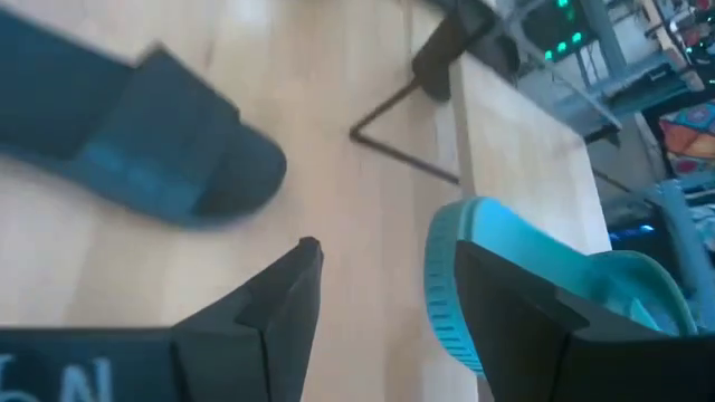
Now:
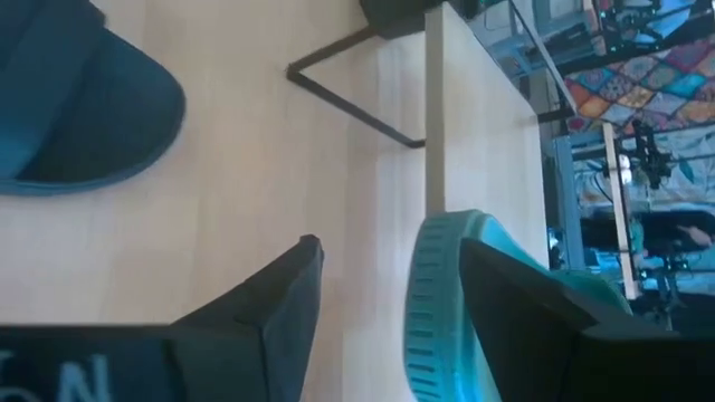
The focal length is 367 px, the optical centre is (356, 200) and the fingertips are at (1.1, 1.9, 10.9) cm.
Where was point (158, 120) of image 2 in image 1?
[268, 176]
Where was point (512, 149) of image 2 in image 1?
[557, 173]
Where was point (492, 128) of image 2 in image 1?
[530, 159]
